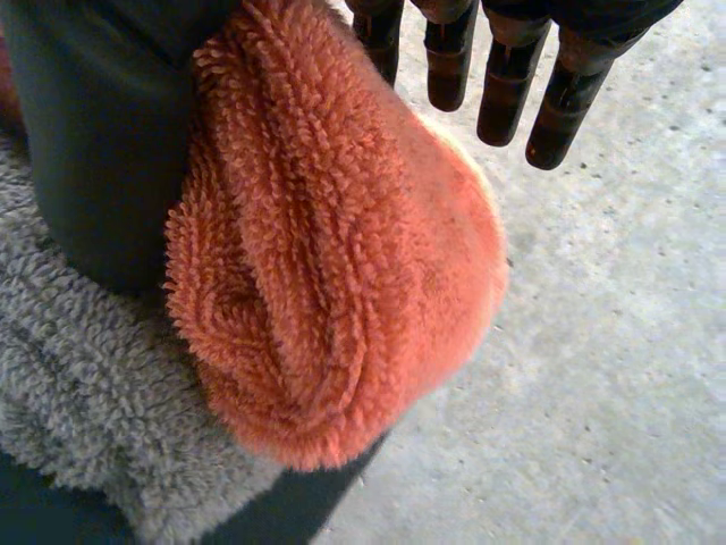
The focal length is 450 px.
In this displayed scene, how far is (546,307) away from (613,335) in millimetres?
85

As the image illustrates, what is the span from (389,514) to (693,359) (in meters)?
0.424

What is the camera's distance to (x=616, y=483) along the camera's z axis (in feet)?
1.790

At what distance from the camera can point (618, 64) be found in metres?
0.519

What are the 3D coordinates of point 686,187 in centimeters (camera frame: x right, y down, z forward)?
(38.3, -9.4, 51.7)

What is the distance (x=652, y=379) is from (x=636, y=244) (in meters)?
0.164

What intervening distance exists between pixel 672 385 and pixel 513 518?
10.04 inches

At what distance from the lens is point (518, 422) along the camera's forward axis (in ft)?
1.832

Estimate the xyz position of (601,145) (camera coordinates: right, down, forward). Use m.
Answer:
(0.288, -0.146, 0.527)

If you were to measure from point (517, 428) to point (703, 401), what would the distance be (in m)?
0.217

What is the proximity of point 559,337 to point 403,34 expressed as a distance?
0.421 metres

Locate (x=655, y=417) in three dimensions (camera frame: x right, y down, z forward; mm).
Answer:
(358, 179, 535)

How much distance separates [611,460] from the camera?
54.5cm

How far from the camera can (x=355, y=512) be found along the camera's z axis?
597 mm

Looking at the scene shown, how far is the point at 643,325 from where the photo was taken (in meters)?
0.531

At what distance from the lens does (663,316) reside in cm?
52.8

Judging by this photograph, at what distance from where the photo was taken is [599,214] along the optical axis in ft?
1.744

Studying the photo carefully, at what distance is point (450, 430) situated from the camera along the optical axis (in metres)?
0.571
